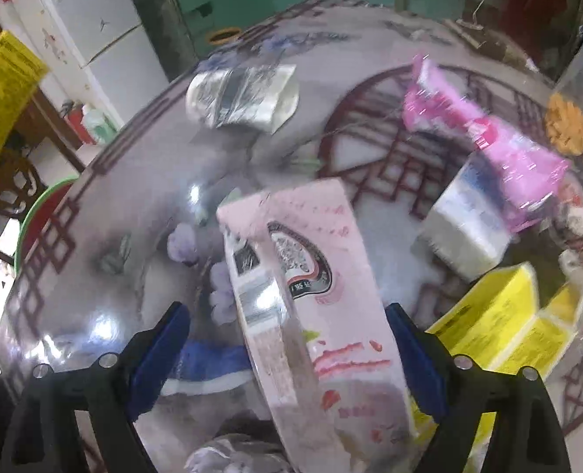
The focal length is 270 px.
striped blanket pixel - can't see any striped blanket
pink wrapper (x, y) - <482, 133>
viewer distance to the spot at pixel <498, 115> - 8.5 inches
